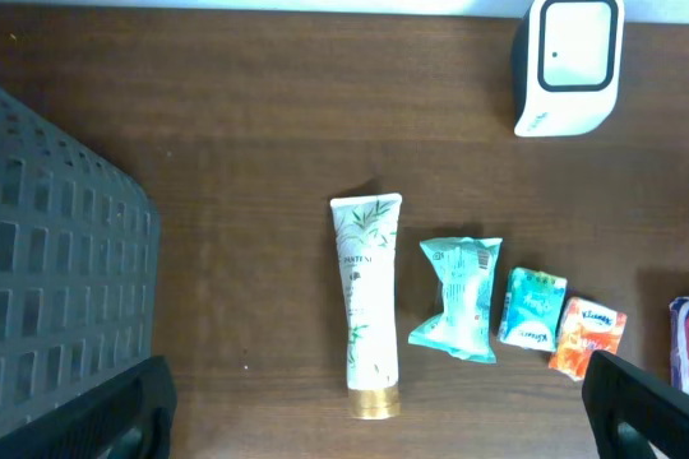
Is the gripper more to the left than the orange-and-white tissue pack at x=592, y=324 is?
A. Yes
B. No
A.

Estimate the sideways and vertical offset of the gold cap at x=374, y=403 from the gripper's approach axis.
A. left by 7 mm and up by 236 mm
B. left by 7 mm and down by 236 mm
B.

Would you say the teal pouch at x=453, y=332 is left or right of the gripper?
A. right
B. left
A.

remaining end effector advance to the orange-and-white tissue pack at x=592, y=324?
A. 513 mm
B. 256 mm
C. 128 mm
B.

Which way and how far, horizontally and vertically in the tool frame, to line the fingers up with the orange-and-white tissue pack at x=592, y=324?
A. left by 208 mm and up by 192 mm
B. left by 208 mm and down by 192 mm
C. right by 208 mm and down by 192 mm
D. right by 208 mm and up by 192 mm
C.

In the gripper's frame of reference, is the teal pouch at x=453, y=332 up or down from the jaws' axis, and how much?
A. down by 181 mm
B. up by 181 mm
A.

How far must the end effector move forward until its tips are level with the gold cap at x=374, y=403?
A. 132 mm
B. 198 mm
B.

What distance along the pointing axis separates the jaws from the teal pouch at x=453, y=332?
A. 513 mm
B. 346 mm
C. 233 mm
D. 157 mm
C.

